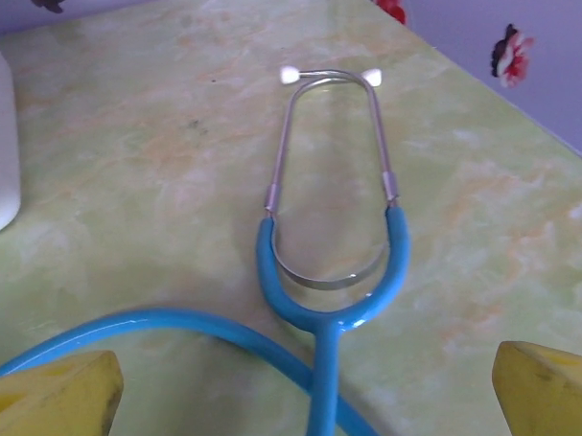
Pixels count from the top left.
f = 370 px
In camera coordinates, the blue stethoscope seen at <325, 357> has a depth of 132 mm.
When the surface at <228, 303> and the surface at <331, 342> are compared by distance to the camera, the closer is the surface at <331, 342>.
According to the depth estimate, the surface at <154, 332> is 155 mm from the camera.
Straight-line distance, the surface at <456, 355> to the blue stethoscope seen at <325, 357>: 52 mm.
